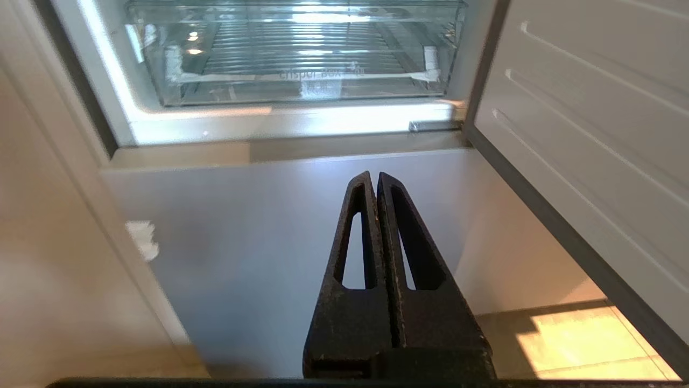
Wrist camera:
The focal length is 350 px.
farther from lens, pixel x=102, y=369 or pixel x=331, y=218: pixel x=102, y=369
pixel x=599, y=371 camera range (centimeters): 108.1
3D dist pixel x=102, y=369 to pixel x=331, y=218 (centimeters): 85.3
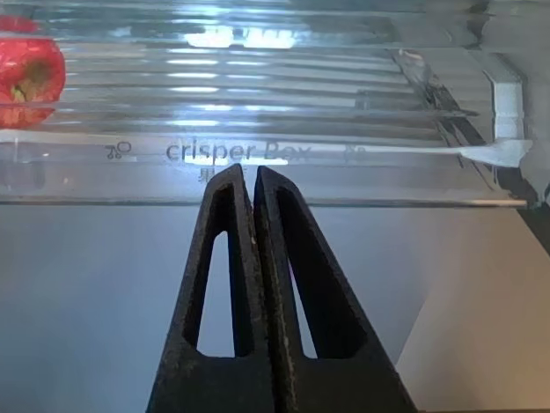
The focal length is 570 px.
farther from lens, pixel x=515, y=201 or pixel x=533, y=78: pixel x=515, y=201
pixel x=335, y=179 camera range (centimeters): 40.0
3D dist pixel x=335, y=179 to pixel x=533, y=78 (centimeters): 14.6
